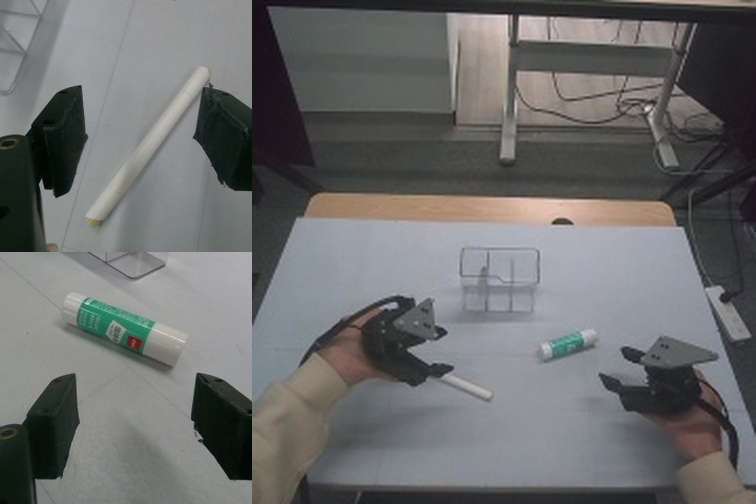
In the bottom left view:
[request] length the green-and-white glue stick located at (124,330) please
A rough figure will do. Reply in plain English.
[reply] In the real world, the longest dimension of the green-and-white glue stick located at (124,330) is about 0.10 metres.
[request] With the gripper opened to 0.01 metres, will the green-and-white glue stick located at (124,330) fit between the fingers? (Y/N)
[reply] N
